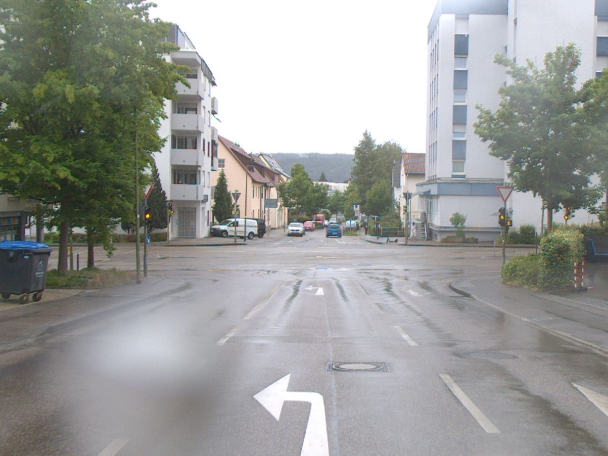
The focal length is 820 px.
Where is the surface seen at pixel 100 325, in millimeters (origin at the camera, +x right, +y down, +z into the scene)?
(-3723, 1701, 15146)

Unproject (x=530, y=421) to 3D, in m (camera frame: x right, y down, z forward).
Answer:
(1.99, 1.62, 7.06)

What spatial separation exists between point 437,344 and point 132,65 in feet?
47.9

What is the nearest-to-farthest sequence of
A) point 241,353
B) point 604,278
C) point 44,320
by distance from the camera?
point 241,353 → point 44,320 → point 604,278

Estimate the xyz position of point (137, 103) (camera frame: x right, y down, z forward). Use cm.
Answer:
(-555, -395, 2762)

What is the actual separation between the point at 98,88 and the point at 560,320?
13.1 meters

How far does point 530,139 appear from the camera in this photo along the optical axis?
32.1m

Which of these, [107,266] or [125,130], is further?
[107,266]

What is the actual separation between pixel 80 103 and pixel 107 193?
3.62m

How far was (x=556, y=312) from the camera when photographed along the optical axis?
697 inches

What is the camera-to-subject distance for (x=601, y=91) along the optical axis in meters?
31.1

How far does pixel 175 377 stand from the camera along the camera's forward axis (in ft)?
30.0

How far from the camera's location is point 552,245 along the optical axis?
23.6 metres

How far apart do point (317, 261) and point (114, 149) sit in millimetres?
23288

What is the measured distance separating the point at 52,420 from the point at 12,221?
95.1 ft

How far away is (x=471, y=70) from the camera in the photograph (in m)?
67.5

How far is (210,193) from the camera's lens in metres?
79.0

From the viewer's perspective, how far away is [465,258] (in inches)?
1930

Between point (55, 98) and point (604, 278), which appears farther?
point (604, 278)

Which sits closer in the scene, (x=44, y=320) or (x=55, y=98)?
(x=44, y=320)

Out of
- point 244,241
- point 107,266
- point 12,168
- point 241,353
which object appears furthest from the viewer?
point 244,241

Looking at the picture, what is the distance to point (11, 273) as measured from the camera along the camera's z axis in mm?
18549

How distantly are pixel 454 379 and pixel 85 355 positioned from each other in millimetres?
4973
